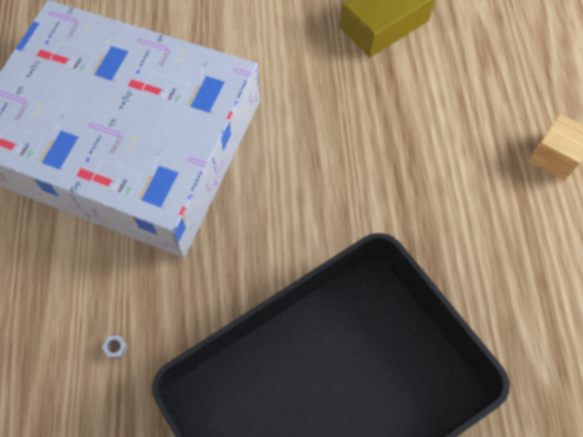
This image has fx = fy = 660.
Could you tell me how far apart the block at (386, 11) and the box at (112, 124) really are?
around 26.1 cm

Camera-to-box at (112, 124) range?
around 51.7 cm

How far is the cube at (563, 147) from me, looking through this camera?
around 54.3 cm

